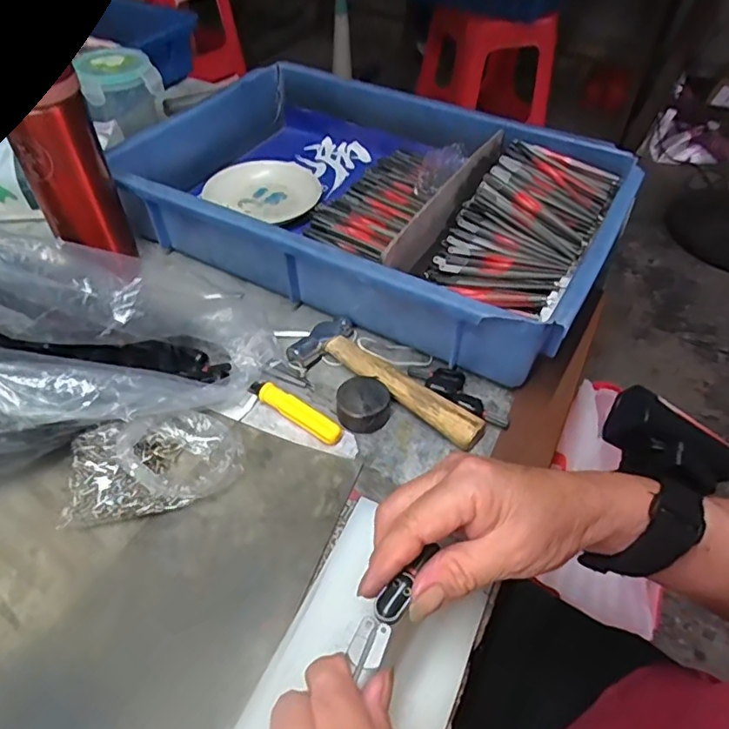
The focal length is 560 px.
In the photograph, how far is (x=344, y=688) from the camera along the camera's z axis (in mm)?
223

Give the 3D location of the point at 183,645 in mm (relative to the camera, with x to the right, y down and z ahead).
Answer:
(-99, 154, 310)

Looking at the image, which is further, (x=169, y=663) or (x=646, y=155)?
(x=646, y=155)

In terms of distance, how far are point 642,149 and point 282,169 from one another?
7.308 ft

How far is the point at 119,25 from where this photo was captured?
853 millimetres

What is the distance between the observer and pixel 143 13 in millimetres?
844

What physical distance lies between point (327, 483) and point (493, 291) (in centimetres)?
22.5

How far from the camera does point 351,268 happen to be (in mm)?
414

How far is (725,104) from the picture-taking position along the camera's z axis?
7.111ft

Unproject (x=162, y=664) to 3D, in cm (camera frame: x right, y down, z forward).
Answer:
(-10.9, 16.2, 30.4)

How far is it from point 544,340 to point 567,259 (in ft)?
0.470

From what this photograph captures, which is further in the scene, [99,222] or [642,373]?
[642,373]

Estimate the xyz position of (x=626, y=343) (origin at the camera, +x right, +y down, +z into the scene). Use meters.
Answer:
(0.660, -0.054, 1.421)

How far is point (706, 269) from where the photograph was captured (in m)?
1.685

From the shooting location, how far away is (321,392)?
433 millimetres

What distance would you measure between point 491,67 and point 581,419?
4.604 feet

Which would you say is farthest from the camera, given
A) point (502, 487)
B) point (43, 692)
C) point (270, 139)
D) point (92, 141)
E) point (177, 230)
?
point (270, 139)

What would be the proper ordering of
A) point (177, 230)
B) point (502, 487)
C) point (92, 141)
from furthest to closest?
point (177, 230) > point (92, 141) > point (502, 487)

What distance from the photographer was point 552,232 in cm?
50.2

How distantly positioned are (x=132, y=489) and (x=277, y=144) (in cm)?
48.9

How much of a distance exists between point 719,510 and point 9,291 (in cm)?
39.3

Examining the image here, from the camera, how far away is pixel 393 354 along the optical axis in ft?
1.514

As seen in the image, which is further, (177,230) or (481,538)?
(177,230)
